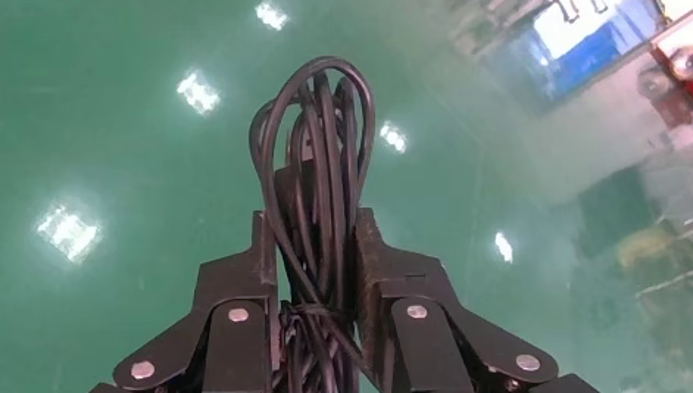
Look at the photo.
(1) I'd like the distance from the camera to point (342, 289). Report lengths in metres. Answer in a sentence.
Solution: Looking through the camera, point (342, 289) is about 0.141 metres away.
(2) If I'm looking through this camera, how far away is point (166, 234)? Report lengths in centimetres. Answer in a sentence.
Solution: Point (166, 234) appears at a camera distance of 65.7 centimetres.
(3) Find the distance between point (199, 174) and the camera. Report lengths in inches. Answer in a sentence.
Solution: From where the picture was taken, point (199, 174) is about 29.3 inches away.
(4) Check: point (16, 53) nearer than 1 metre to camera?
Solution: Yes.
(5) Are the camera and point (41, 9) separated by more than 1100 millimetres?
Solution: No.
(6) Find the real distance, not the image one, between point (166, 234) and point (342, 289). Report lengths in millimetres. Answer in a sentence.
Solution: As the crow flies, point (166, 234) to point (342, 289) is 549 millimetres.
